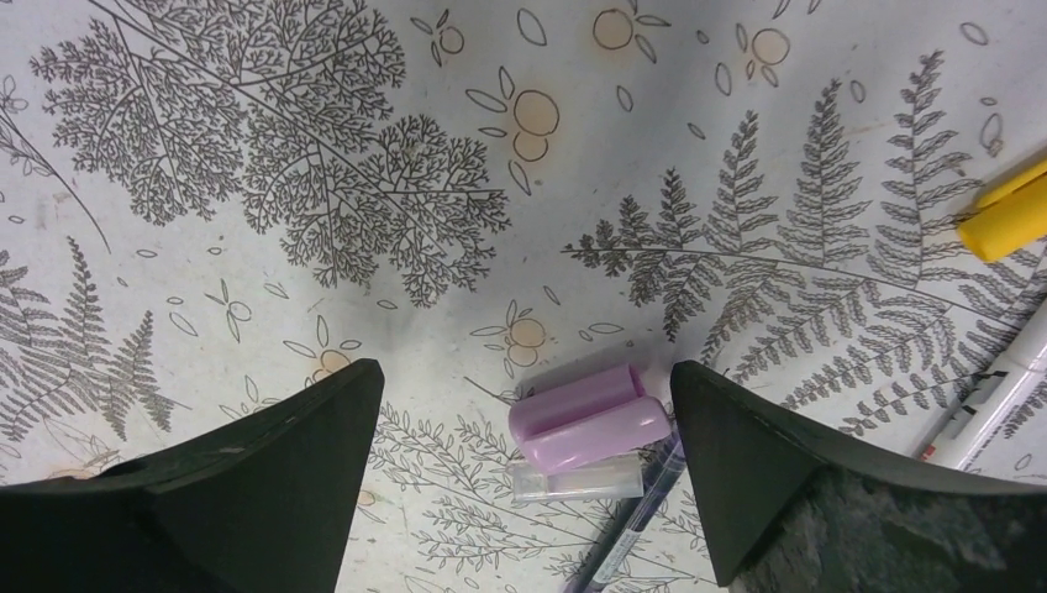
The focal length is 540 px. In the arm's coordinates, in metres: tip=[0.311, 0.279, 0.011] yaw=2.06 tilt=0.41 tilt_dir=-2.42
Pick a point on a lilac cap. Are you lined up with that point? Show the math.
Lilac cap: at (579, 420)
Spot straight below the gripper: (528, 354)
Gap right in the image ≈ 0.016 m
Gap up in the image ≈ -0.011 m
Image right, in the arm's axes = (cos(yaw), sin(yaw)) = (cos(2.06), sin(2.06)) = (-0.470, 0.883)
Image up, in the arm's axes = (-sin(yaw), cos(yaw)) = (-0.883, -0.470)
Move = gap right × image right + gap up × image up = 0.016 × (-0.470, 0.883) + (-0.011) × (-0.883, -0.470) = (0.002, 0.019) m
Target = tip + move = (0.311, 0.279) + (0.002, 0.019) = (0.313, 0.298) m
Distance to move = √(0.002² + 0.019²) = 0.019 m
Lined up (within 0.02 m)? 0.019 < 0.02, so yes
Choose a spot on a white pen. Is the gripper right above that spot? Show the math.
White pen: at (988, 402)
Spot straight below the gripper: (528, 354)
Gap right in the image ≈ 0.123 m
Gap up in the image ≈ -0.004 m
Image right, in the arm's axes = (cos(yaw), sin(yaw)) = (cos(2.06), sin(2.06)) = (-0.470, 0.883)
Image up, in the arm's axes = (-sin(yaw), cos(yaw)) = (-0.883, -0.470)
Move = gap right × image right + gap up × image up = 0.123 × (-0.470, 0.883) + (-0.004) × (-0.883, -0.470) = (-0.054, 0.110) m
Target = tip + move = (0.311, 0.279) + (-0.054, 0.110) = (0.257, 0.389) m
Distance to move = √((-0.054)² + 0.110²) = 0.123 m
Lined up (within 0.02 m)? 0.123 ≥ 0.02, so no
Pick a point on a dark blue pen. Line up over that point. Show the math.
Dark blue pen: at (630, 520)
Spot straight below the gripper: (528, 354)
Gap right in the image ≈ 0.033 m
Gap up in the image ≈ -0.056 m
Image right, in the arm's axes = (cos(yaw), sin(yaw)) = (cos(2.06), sin(2.06)) = (-0.470, 0.883)
Image up, in the arm's axes = (-sin(yaw), cos(yaw)) = (-0.883, -0.470)
Move = gap right × image right + gap up × image up = 0.033 × (-0.470, 0.883) + (-0.056) × (-0.883, -0.470) = (0.034, 0.055) m
Target = tip + move = (0.311, 0.279) + (0.034, 0.055) = (0.345, 0.334) m
Distance to move = √(0.034² + 0.055²) = 0.065 m
Lined up to begin with (within 0.02 m)? 0.065 ≥ 0.02, so no
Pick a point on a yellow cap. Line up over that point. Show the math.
Yellow cap: at (1006, 215)
Spot straight below the gripper: (528, 354)
Gap right in the image ≈ 0.109 m
Gap up in the image ≈ 0.046 m
Image right, in the arm's axes = (cos(yaw), sin(yaw)) = (cos(2.06), sin(2.06)) = (-0.470, 0.883)
Image up, in the arm's axes = (-sin(yaw), cos(yaw)) = (-0.883, -0.470)
Move = gap right × image right + gap up × image up = 0.109 × (-0.470, 0.883) + 0.046 × (-0.883, -0.470) = (-0.092, 0.075) m
Target = tip + move = (0.311, 0.279) + (-0.092, 0.075) = (0.219, 0.354) m
Distance to move = √((-0.092)² + 0.075²) = 0.119 m
Lined up to begin with (within 0.02 m)? 0.119 ≥ 0.02, so no
